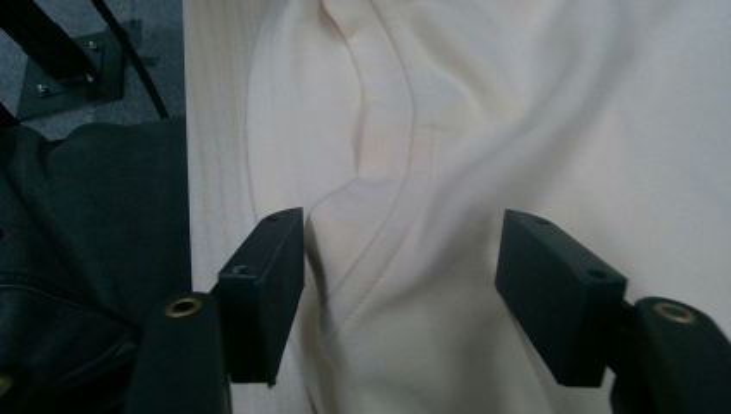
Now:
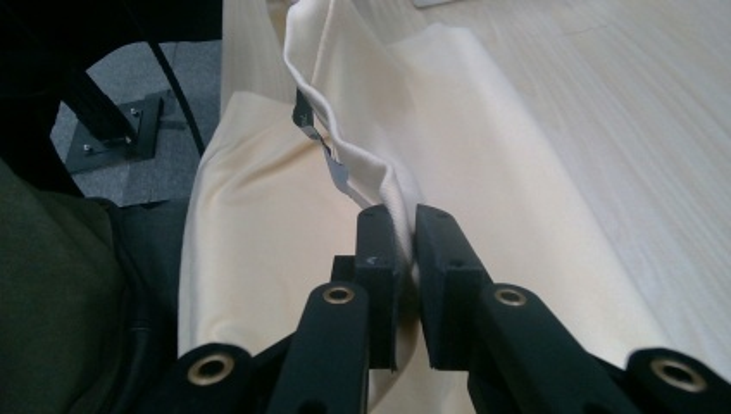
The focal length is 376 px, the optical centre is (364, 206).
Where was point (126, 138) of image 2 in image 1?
[87, 77]
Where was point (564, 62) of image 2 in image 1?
out of view
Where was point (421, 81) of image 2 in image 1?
out of view
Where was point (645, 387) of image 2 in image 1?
on the gripper
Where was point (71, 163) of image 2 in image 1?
[25, 106]
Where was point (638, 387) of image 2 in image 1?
on the gripper
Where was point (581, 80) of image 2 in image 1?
out of view
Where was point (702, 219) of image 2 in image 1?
out of view
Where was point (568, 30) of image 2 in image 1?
out of view
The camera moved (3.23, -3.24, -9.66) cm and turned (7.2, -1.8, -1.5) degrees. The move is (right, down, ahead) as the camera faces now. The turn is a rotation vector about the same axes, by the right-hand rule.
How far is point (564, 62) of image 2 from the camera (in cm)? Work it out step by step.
Same point in image 1: out of view, so can't triangulate
Depth ~ 32.1 cm
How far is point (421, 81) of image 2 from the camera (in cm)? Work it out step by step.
Same point in image 1: out of view, so can't triangulate
Depth ~ 31.5 cm
